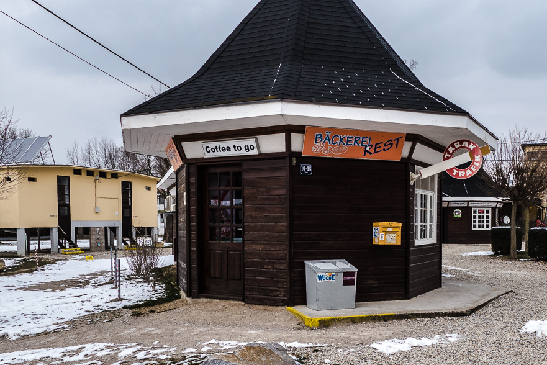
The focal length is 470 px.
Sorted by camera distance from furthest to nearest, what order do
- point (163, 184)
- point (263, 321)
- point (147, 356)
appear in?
point (163, 184)
point (263, 321)
point (147, 356)

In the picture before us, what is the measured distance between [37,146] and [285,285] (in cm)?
2196

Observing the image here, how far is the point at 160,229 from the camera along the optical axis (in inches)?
2330

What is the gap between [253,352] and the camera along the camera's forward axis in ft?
14.4

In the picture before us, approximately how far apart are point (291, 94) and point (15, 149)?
74.3 ft

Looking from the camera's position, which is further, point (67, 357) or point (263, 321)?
point (263, 321)

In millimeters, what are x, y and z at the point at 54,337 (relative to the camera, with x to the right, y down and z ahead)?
(-3102, 2201, 7085)

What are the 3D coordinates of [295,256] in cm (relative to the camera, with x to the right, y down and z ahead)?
(35, 116, 749)

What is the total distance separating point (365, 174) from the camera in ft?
25.5

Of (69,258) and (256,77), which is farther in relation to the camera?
(69,258)

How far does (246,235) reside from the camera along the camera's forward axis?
7874 mm

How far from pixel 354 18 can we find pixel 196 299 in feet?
20.3

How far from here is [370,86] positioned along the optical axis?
7715 mm

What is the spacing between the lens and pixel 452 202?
26.1 m

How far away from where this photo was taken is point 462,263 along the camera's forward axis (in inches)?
641

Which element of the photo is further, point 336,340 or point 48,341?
point 48,341

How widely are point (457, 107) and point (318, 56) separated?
2.62 meters

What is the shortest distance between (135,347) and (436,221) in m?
6.45

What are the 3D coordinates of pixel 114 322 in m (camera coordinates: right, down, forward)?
(-2.51, 2.21, 7.79)

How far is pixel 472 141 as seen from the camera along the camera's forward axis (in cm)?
785

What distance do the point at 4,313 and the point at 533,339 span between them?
8.98m

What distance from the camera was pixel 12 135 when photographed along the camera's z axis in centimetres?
2496

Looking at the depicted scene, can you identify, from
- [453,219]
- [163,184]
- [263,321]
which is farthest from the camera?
[453,219]
